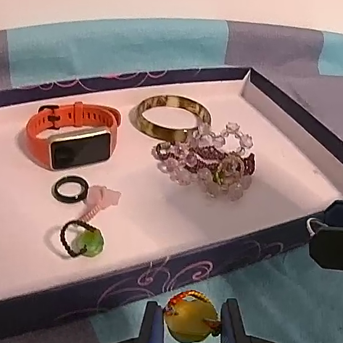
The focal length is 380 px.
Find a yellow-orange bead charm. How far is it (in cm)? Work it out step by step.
Pixel: (189, 318)
Edges: (181, 292), (200, 342)
Apparent size = √((200 - 181)² + (342 - 292)²) = 53 px
Actual size ≈ 1.8 cm
Distance from the camera = focal length × actual size / apparent size = 380 × 1.8 / 53 = 12.9 cm
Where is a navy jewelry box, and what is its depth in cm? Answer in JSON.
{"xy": [94, 296], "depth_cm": 16.5}
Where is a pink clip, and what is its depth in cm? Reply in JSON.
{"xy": [103, 201], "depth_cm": 22.1}
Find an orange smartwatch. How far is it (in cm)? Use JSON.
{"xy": [69, 138], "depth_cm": 23.1}
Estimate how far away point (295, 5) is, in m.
0.456
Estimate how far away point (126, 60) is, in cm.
38.6
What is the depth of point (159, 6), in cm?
38.3
